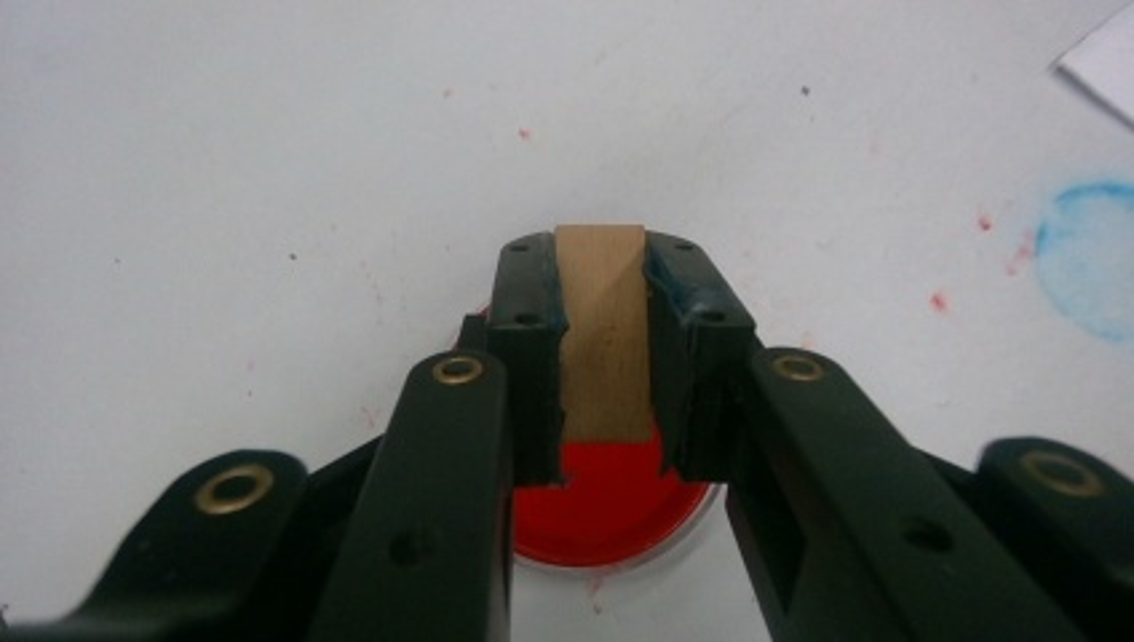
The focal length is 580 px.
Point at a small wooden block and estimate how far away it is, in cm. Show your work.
Pixel: (600, 250)
Edges: (600, 227), (608, 441)
Span in the image = sqrt((608 - 600)**2 + (441 - 227)**2) = 214 px
Actual span ~ 3.9 cm
Distance from the camera = focal length * actual span / span in the image = 580 * 3.9 / 214 = 10.6 cm
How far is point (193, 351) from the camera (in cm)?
17.7
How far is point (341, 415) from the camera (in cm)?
16.8
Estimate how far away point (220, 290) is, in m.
0.18
